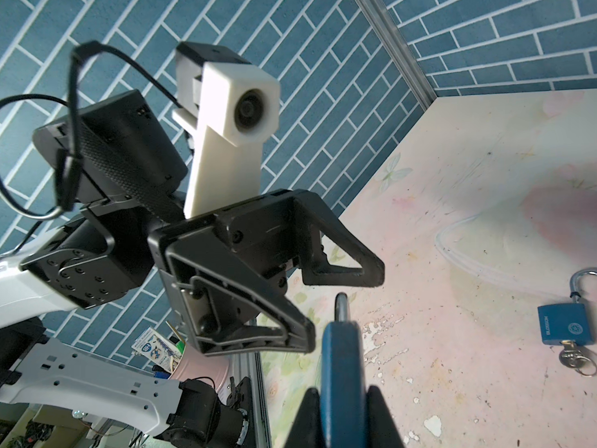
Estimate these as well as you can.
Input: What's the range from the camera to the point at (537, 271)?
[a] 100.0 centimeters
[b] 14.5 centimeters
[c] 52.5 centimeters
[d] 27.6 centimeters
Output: d
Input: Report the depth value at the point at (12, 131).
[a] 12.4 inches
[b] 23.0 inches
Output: b
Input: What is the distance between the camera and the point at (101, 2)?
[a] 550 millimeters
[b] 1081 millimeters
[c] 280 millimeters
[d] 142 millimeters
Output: a
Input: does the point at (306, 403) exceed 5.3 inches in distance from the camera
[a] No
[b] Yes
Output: a
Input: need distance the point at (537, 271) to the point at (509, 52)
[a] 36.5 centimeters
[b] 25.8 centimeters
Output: a
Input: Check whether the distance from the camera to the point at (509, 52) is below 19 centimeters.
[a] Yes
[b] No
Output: b
